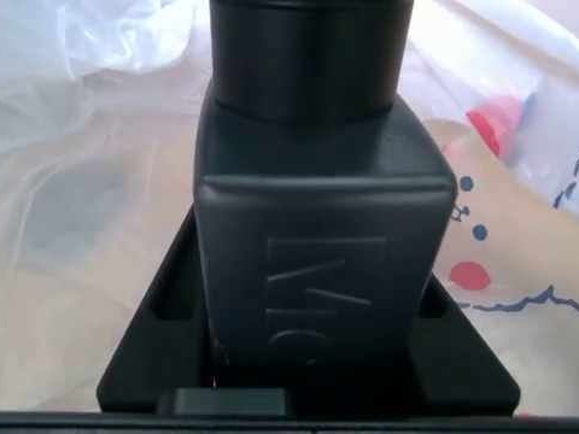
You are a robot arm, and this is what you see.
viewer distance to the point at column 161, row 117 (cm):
16
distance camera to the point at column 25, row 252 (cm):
13
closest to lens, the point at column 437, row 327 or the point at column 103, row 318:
point at column 437, row 327
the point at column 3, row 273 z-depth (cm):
13
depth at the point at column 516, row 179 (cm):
18
